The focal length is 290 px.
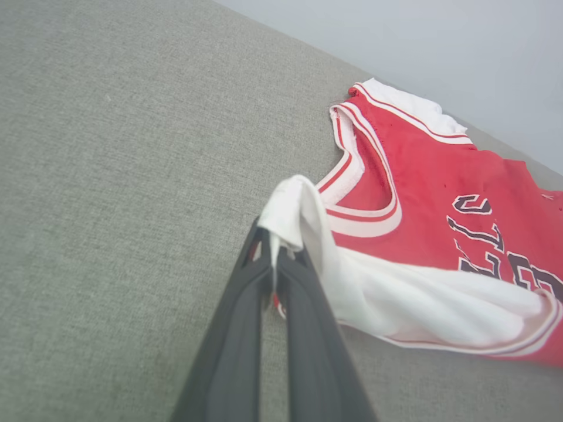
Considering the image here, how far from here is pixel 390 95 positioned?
35.1 cm

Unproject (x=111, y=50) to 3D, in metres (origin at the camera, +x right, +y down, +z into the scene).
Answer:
(-0.146, -0.138, 0.240)

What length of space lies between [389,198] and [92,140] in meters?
0.228

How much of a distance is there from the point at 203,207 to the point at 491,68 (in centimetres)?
64.3

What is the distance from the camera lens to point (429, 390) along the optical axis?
0.192m

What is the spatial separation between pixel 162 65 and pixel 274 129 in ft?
0.374

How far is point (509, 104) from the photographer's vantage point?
59.0 centimetres

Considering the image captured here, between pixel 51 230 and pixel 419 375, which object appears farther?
pixel 419 375

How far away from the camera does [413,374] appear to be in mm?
192

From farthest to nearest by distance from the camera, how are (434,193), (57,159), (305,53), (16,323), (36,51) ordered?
(305,53)
(434,193)
(36,51)
(57,159)
(16,323)

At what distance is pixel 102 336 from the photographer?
14.3cm

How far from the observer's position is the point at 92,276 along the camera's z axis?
15.3 cm

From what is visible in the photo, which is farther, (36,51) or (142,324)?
(36,51)

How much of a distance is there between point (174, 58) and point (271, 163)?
0.460 feet

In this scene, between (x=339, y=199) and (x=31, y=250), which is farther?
(x=339, y=199)

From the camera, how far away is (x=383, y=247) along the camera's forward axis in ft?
0.709

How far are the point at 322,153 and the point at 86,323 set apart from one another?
207 mm

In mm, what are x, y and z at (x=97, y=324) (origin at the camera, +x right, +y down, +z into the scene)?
(-91, 57, 144)

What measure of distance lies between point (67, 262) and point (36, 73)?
0.154 meters

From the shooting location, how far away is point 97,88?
8.40 inches

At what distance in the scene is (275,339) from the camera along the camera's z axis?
0.557 feet

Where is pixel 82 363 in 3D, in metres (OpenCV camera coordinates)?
(-0.092, 0.071, 0.135)

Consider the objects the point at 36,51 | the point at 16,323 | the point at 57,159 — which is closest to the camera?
the point at 16,323
